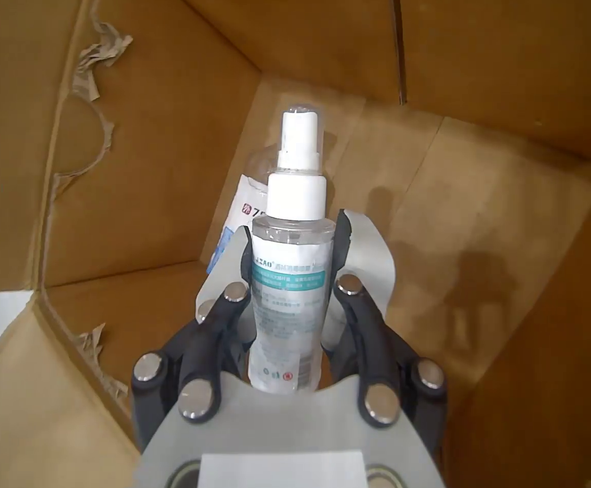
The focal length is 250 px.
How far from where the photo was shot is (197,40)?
0.173 meters

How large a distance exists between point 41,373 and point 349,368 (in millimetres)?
183

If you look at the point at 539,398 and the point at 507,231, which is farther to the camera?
the point at 507,231

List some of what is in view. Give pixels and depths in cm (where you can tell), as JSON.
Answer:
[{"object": "white-capped spray bottle", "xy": [290, 257], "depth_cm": 9.6}, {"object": "open cardboard box", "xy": [170, 139], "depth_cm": 19.6}, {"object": "blue label", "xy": [220, 246]}]

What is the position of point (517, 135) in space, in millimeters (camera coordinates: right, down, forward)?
(151, -73, 154)

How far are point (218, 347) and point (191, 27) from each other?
21.7 cm

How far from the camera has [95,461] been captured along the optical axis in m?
0.115

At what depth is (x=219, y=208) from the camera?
0.277 m

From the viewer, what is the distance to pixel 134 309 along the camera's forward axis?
18.8 centimetres

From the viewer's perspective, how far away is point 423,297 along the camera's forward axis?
0.191m

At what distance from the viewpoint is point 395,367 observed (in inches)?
2.54

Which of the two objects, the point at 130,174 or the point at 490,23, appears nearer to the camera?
the point at 490,23

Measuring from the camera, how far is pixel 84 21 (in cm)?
12.0

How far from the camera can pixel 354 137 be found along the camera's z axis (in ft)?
0.671

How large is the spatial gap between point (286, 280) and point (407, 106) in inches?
6.89

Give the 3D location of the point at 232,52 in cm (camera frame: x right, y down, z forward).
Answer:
(-5.5, -16.6, 20.1)

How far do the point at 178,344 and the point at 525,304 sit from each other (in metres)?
0.215

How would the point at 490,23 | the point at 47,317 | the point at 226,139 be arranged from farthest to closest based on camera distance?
the point at 226,139
the point at 47,317
the point at 490,23
